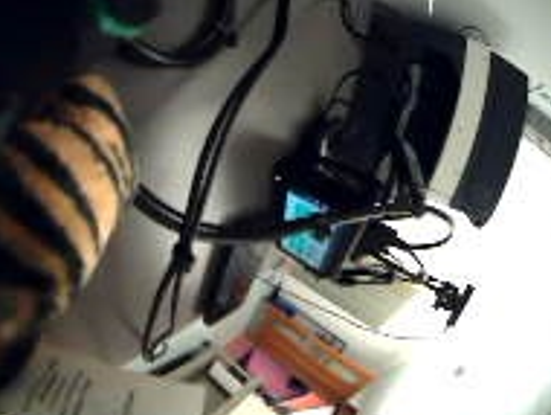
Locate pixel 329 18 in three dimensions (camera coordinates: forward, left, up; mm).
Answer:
(183, -67, 197)

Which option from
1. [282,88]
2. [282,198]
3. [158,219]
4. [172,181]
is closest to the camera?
[158,219]

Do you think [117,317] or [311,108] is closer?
[117,317]

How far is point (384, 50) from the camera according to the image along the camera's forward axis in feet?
1.72

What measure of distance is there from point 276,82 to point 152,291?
203 millimetres

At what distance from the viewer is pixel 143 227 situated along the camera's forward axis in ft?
0.40

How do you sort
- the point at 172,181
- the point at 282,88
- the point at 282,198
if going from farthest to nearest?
the point at 282,198 → the point at 282,88 → the point at 172,181

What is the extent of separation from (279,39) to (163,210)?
0.396ft

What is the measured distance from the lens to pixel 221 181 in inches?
6.54

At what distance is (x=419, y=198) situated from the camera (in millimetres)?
141

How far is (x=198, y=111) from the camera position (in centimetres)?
11.6

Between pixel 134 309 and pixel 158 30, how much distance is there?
195 mm

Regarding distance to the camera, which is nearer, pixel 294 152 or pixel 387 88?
pixel 294 152

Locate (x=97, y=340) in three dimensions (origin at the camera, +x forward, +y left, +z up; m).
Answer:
(0.125, 0.139, -0.115)

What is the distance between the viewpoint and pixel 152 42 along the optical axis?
7.2cm

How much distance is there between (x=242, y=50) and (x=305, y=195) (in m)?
0.14

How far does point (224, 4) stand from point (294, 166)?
16.9 centimetres

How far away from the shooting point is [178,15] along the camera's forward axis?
0.07 m

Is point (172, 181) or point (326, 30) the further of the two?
point (326, 30)

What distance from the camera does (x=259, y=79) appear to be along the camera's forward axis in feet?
0.48

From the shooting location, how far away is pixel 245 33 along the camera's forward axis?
0.11 metres

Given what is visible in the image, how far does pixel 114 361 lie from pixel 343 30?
0.46 meters

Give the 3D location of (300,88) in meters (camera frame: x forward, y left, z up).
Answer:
(0.197, -0.027, 0.115)
